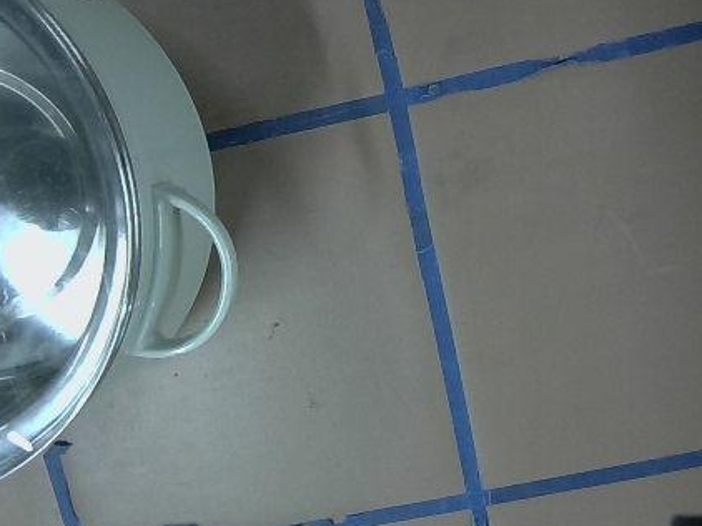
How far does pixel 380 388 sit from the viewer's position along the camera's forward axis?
446 mm

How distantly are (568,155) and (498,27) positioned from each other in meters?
0.078

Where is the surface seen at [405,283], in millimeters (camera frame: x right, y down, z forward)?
(31, 12, 433)

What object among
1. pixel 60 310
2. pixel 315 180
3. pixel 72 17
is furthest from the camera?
pixel 315 180

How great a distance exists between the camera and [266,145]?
16.66 inches

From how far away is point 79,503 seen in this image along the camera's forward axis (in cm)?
47.5

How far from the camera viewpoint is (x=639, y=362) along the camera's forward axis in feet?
1.417

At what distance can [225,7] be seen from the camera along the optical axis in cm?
41.1

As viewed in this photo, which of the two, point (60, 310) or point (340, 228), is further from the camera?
point (340, 228)

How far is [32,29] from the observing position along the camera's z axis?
11.70 inches

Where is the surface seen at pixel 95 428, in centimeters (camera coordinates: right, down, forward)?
(-15.2, 9.8, 46.5)

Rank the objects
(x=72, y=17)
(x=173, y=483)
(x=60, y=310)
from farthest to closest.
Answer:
(x=173, y=483)
(x=60, y=310)
(x=72, y=17)

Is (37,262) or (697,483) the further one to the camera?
(697,483)

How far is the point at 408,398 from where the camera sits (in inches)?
17.57

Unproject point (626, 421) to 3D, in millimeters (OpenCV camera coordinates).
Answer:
(159, 92, 439)

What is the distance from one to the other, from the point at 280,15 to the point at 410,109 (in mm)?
85

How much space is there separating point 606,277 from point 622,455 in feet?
0.351

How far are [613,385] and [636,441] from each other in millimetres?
38

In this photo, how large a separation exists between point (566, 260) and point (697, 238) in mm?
72

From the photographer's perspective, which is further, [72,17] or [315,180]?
[315,180]

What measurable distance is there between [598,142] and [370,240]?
5.31 inches

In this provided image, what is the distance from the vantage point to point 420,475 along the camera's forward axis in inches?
17.91

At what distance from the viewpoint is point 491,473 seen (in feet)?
1.481
